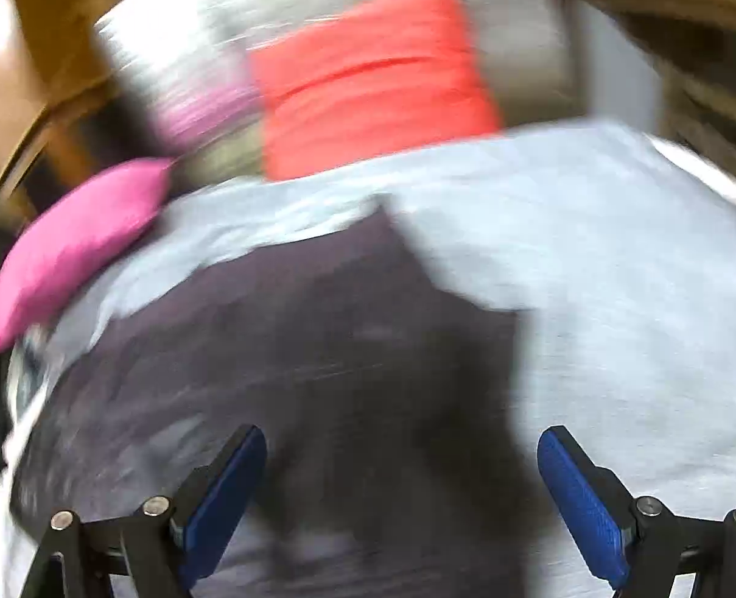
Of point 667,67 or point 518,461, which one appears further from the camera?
point 667,67

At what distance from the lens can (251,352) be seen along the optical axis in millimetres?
260

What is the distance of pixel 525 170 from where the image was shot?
1.250ft

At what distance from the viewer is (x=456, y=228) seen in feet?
1.117

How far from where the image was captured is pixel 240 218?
1.718ft

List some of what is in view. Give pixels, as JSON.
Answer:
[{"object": "dark garment", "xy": [330, 411]}]

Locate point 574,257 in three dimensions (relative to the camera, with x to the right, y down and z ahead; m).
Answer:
(0.160, -0.034, 0.263)

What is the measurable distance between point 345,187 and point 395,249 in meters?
0.210

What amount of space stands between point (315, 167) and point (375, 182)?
171mm

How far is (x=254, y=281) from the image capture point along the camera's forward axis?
1.134 feet

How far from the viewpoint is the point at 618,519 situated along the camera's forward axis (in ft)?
0.189

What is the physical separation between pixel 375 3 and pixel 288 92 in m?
0.249

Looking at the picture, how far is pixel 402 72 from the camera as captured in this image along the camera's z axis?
56.2 cm

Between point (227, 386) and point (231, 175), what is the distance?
0.830 meters

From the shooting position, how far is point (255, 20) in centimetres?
62.6

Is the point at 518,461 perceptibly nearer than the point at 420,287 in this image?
Yes

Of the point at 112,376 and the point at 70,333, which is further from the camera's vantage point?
the point at 70,333

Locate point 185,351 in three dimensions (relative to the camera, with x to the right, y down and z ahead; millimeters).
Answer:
(-158, 42, 297)
